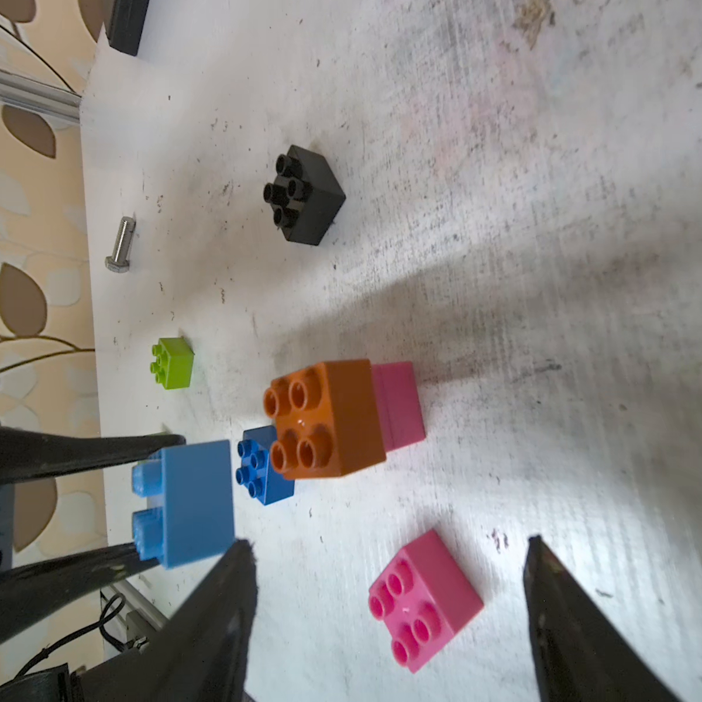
If the arm must stay on the far side of the orange lego brick at pixel column 319, row 403 from the pink brick at pixel column 425, row 601, which side of the orange lego brick at pixel column 319, row 403 should it be on, right or left?
(A) right
(B) left
B
If the aim is to nudge the pink brick at pixel column 425, row 601 so it ends up nearer the orange lego brick at pixel column 319, row 403, should the gripper contact the pink brick at pixel column 425, row 601 on its right or left side from the camera's perspective?
(A) left
(B) right
B
If the screen darkens row by row starting at the top, which of the pink brick at pixel column 425, row 601 or the orange lego brick at pixel column 319, row 403 goes dark first?
(A) the pink brick
(B) the orange lego brick
B
If you cropped rows off the bottom of the photo one at a time, which of the pink brick at pixel column 425, row 601 or the orange lego brick at pixel column 319, row 403 would disappear first?
(A) the pink brick
(B) the orange lego brick
A
